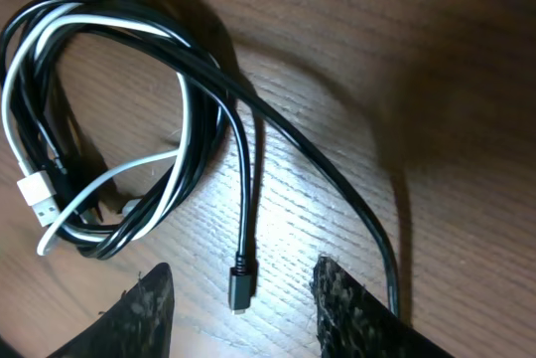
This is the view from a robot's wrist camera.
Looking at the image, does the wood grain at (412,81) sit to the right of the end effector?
yes
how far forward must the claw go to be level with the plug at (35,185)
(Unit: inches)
around 3 in
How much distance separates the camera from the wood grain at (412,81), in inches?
around 4 in
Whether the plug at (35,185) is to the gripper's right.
no
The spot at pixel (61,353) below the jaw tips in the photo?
yes
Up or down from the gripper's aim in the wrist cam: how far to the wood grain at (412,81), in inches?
up 2 in
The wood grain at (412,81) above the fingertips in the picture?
yes
